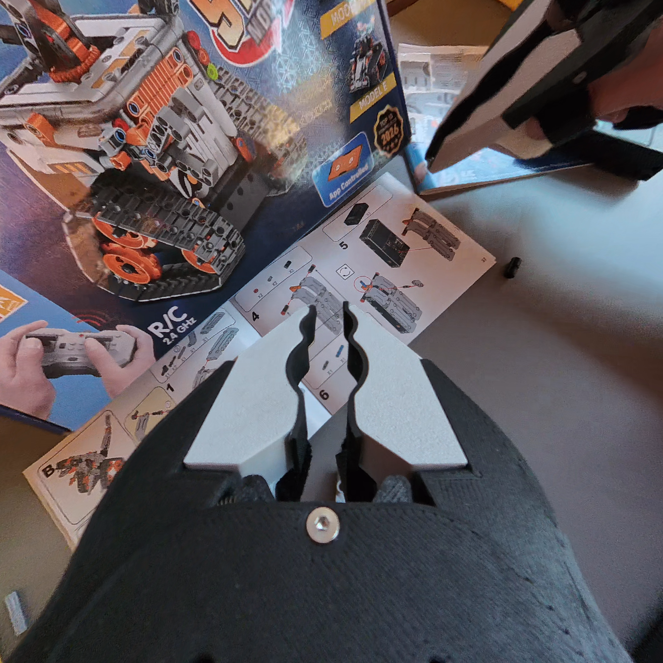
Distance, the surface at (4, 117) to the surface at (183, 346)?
Just about 13.4 cm.
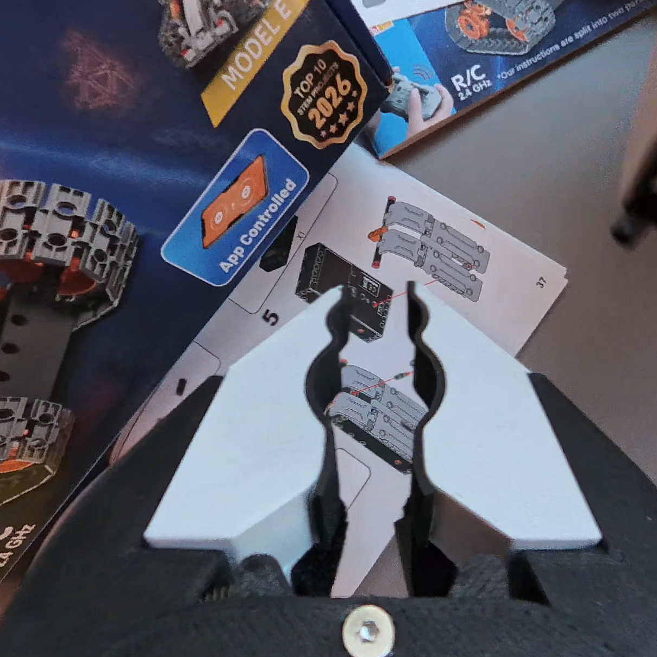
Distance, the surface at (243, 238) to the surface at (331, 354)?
Just about 6.9 cm.
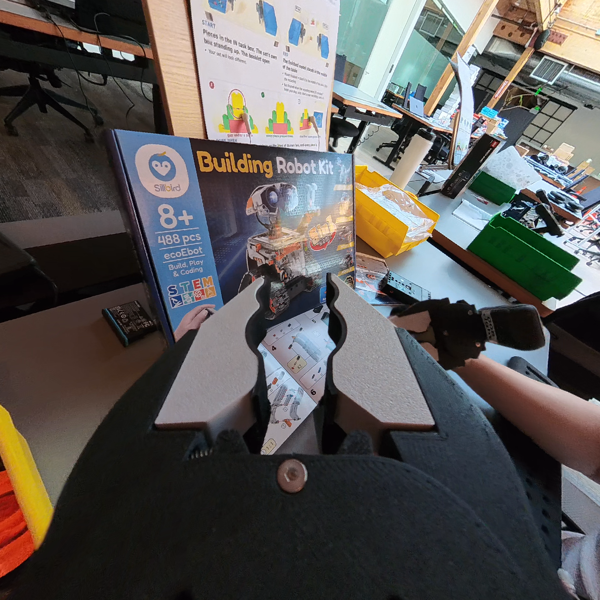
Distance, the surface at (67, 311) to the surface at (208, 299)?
Just about 18.1 cm.
